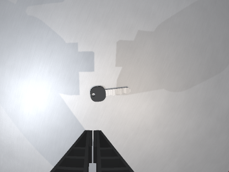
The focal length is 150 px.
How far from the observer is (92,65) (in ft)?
0.55

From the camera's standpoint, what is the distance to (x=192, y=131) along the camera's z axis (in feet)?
0.73

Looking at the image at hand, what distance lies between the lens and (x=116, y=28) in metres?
0.16

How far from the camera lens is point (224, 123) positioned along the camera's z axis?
9.41 inches

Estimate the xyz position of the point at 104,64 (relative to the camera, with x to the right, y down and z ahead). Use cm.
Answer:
(-1.1, -2.4, 17.1)

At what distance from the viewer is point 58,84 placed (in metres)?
0.17

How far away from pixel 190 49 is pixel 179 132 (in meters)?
0.12

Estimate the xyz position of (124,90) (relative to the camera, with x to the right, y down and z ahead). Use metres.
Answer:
(0.011, 0.005, 0.180)

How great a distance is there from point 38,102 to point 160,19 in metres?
0.18

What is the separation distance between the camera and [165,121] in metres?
0.21

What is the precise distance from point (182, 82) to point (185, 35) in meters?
0.06

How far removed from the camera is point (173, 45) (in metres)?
0.18

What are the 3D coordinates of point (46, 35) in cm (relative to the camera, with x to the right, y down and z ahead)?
(-7.4, -5.7, 15.1)

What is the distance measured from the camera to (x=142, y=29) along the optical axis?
169 millimetres

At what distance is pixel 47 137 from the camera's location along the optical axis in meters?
0.18
